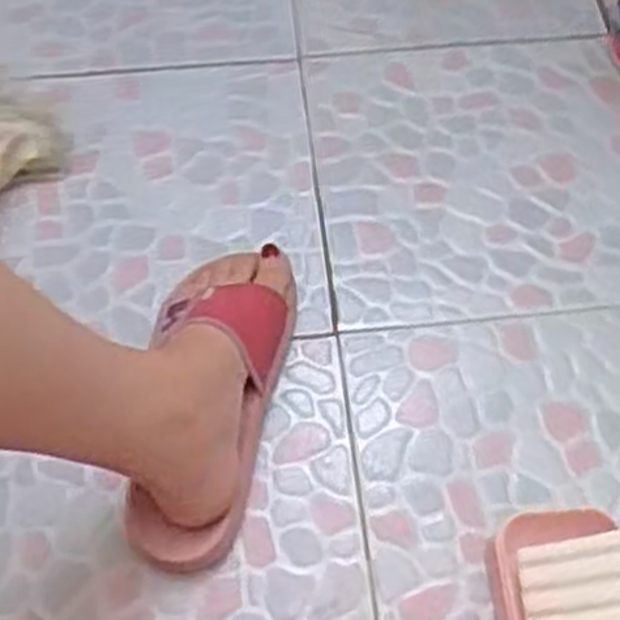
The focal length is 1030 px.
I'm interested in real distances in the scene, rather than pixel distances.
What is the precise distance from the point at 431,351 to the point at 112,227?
0.272 m

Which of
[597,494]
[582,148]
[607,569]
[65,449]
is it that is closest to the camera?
[65,449]

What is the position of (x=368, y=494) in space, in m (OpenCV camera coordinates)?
(0.041, 0.126, 0.717)

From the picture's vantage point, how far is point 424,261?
0.810 m

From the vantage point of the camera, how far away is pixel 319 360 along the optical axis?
76.6 cm

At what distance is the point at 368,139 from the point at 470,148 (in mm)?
87

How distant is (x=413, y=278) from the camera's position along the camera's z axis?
0.803 m

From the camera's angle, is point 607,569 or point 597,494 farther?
point 597,494

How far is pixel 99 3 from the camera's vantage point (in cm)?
93.0

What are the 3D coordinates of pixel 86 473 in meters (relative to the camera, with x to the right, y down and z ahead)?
(-0.152, 0.111, 0.720)

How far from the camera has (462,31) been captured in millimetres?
933

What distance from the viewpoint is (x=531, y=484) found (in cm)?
71.8

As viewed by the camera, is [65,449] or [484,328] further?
[484,328]

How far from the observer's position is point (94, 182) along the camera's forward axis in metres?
0.849

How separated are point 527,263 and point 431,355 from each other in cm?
11.4

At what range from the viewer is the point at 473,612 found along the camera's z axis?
2.213 ft

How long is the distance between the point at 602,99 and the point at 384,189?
0.227m

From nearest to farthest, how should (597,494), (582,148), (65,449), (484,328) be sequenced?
(65,449) → (597,494) → (484,328) → (582,148)

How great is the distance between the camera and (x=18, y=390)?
1.627ft

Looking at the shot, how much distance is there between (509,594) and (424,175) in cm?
35.4

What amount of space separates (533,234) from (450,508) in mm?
238

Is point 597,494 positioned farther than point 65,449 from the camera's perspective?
Yes

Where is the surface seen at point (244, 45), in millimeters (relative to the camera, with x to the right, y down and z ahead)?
(-60, -243, 936)
